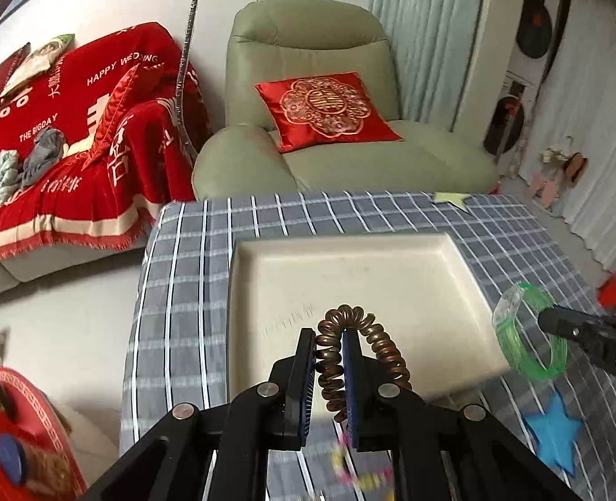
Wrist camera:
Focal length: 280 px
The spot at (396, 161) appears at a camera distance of thirty inches.
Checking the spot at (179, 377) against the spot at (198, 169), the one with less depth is the spot at (179, 377).
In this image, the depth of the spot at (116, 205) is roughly twenty-six inches.
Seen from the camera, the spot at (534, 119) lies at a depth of sixty-one inches.
